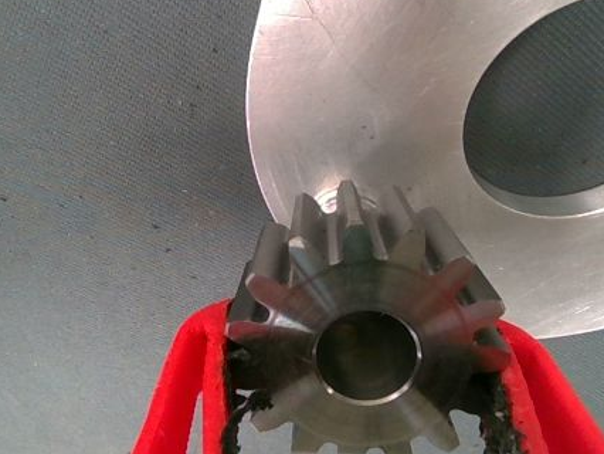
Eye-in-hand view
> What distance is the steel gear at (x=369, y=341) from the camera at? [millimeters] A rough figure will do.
80 millimetres
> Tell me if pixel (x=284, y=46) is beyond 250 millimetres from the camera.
no
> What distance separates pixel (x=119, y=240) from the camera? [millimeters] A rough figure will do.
139 millimetres
